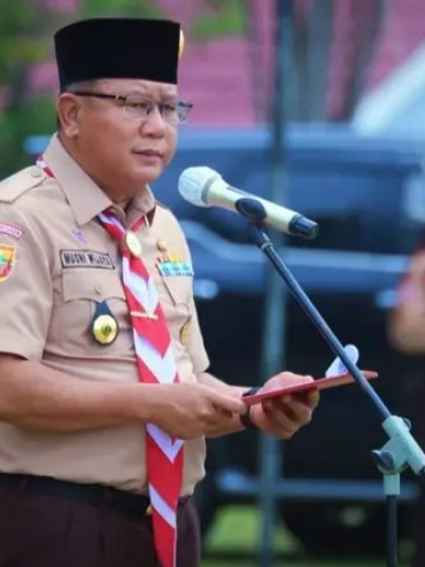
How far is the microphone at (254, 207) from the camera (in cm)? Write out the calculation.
Opposite edges: (180, 172), (313, 238)
Actual size parallel to the image plane ≈ 30.2 cm
Size in the image = √((313 − 180)² + (238 − 172)²) = 148 px
Focal length ≈ 4400 px
Depth = focal length × actual size / size in the image = 4400 × 30.2 / 148 = 897.8 cm
